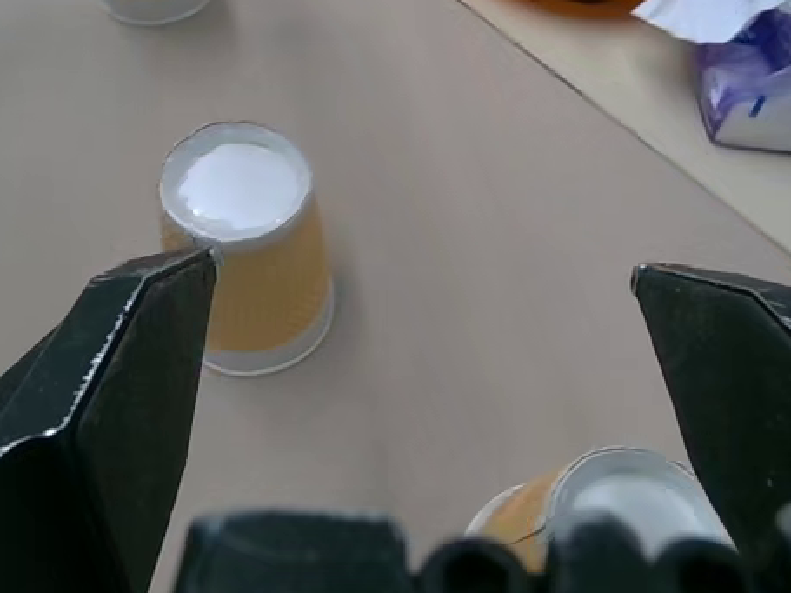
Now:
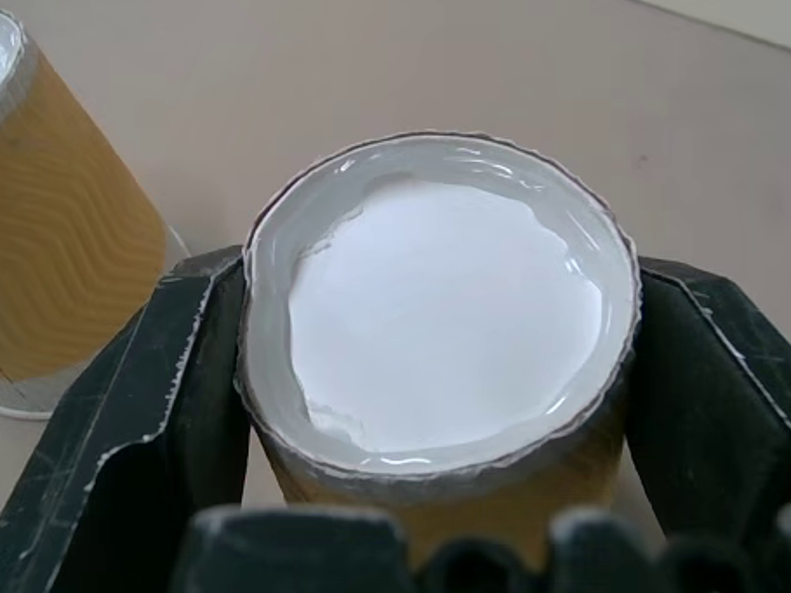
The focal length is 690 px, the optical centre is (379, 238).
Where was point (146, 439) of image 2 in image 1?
on the gripper
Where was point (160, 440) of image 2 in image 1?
on the gripper
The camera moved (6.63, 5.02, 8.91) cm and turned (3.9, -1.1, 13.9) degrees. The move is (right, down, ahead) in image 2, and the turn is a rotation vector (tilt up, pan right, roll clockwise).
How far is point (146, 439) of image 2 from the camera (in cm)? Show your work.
Match in image 1: it moves with the camera, so can't triangulate
Depth ~ 6.0 cm
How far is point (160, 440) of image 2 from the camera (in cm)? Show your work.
Match in image 1: it moves with the camera, so can't triangulate
Depth ~ 6.0 cm
